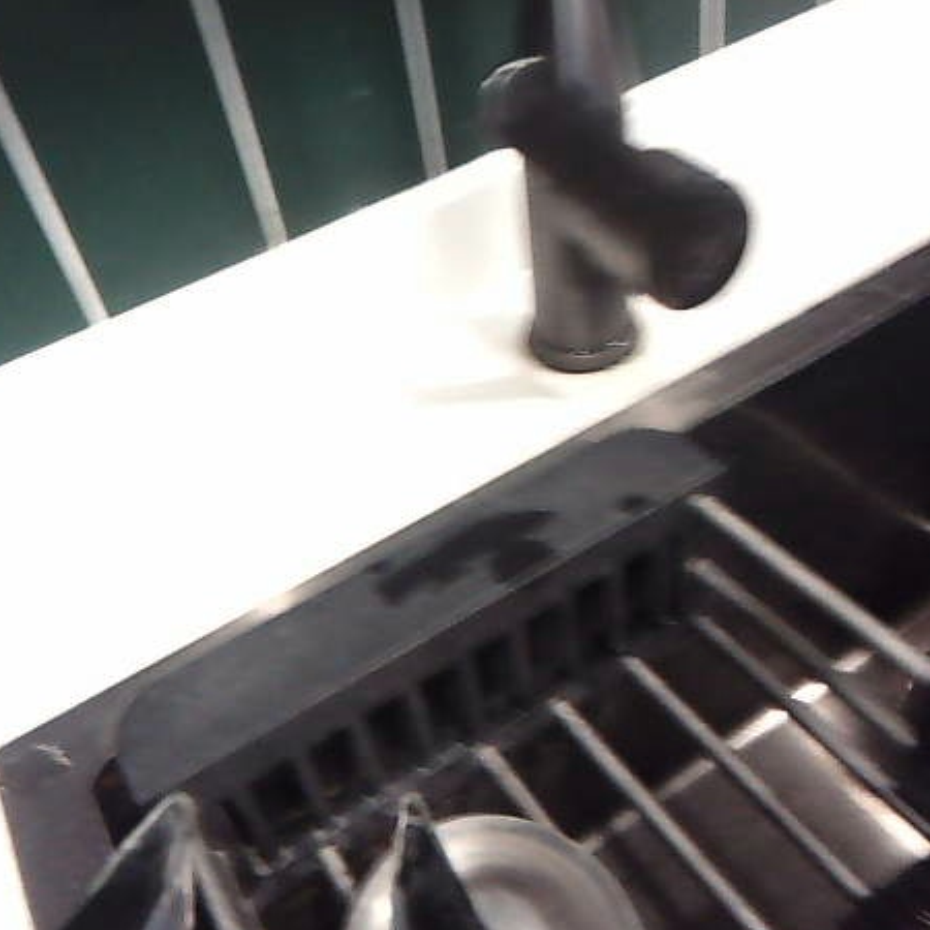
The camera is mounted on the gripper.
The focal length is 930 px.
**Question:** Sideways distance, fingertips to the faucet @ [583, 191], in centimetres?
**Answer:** Something like 6.6 centimetres right.

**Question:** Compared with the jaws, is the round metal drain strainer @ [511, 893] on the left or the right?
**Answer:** For the round metal drain strainer @ [511, 893], it's right.

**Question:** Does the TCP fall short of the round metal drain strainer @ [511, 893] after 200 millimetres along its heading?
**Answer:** no

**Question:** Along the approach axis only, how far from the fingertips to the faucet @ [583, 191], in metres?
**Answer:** The faucet @ [583, 191] is 0.222 metres ahead.

